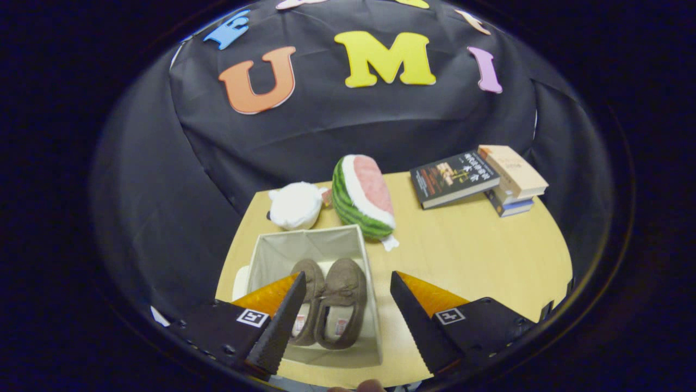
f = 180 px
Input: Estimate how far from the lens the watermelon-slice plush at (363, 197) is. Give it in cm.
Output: 39.2 cm.
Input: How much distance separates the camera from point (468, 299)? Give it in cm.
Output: 24.8 cm.
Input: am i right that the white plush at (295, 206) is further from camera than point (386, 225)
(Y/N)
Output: Y.
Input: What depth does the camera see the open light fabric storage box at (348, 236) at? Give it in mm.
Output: 303 mm.
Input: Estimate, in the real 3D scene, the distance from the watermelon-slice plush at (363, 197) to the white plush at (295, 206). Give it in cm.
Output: 17.7 cm.
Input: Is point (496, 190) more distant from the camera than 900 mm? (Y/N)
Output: N.
